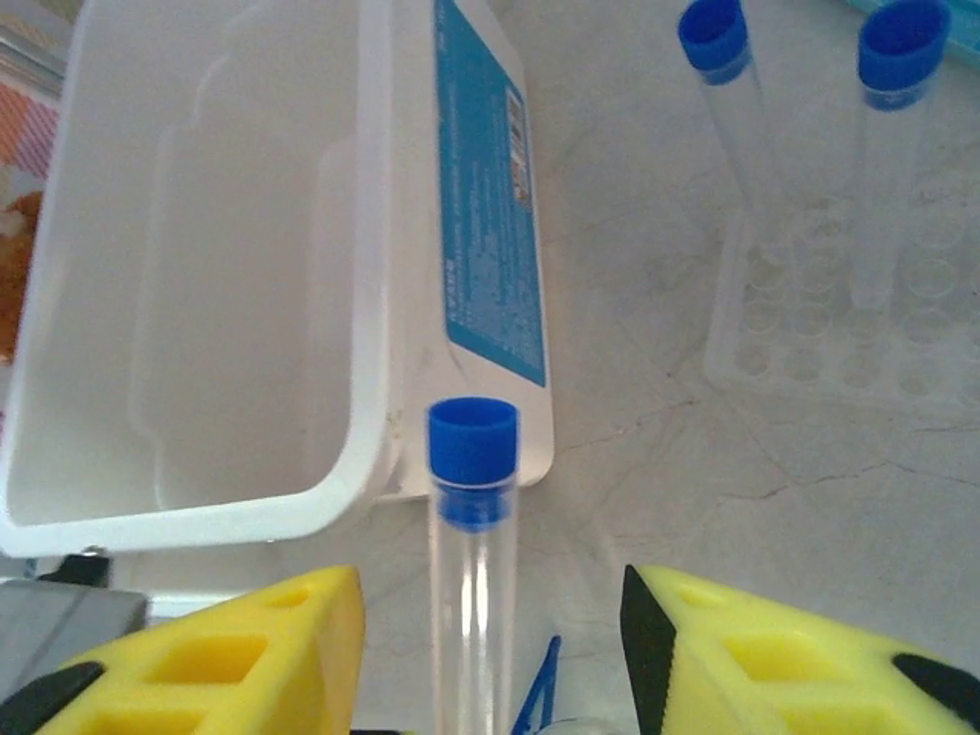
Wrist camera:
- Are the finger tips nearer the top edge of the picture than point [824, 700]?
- Yes.
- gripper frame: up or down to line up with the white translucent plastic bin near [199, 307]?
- Down.
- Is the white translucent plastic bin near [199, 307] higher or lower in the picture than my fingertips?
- Higher.
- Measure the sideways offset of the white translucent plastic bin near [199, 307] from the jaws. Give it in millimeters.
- 179mm left.
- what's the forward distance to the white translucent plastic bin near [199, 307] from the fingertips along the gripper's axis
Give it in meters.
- 0.282m.
